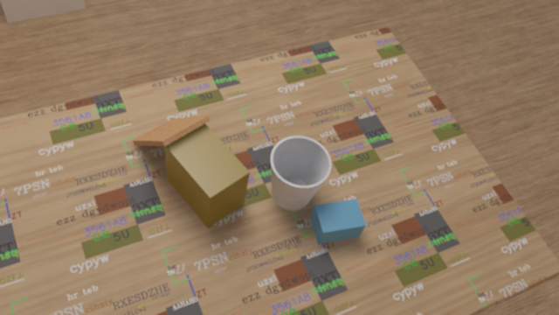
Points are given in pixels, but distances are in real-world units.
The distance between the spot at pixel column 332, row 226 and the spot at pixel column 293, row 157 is 113 millimetres.
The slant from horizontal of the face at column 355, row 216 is 0°.
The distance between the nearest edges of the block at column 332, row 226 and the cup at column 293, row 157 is 12 millimetres.
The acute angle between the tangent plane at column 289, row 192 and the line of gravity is 8°.
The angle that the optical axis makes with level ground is 56°.
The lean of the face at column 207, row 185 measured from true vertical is 89°.
